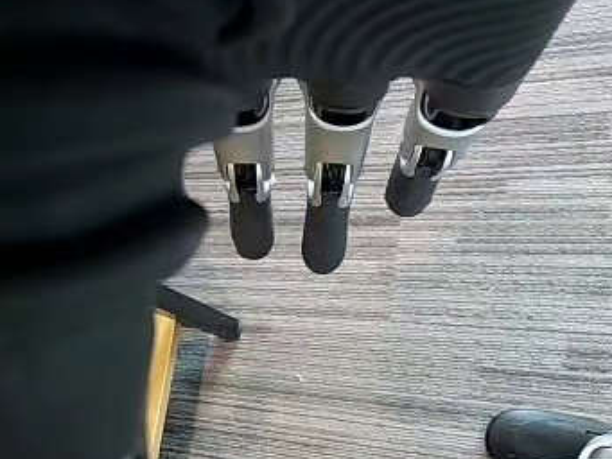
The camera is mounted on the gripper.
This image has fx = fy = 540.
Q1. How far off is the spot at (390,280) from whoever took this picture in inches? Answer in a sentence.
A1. It's 23.4 in away.

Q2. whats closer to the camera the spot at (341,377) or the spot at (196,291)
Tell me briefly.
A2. Looks like the spot at (341,377).

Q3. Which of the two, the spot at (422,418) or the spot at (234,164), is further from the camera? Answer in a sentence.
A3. The spot at (422,418) is more distant.

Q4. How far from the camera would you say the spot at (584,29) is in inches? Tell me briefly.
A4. About 24.2 in from the camera.

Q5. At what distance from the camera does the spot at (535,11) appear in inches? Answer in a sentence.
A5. The spot at (535,11) sits about 2.9 in away.

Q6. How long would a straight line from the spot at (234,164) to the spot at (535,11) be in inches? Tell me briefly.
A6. Around 3.0 in, point to point.

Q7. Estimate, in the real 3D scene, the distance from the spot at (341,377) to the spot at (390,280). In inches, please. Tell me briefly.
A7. Approximately 4.7 in.

